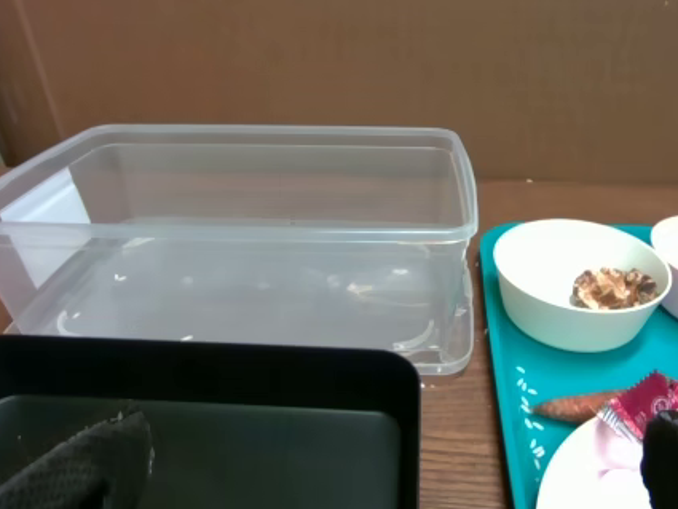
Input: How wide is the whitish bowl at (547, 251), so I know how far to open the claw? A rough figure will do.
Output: Approx. 12cm
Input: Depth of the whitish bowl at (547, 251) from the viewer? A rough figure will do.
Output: Approx. 41cm
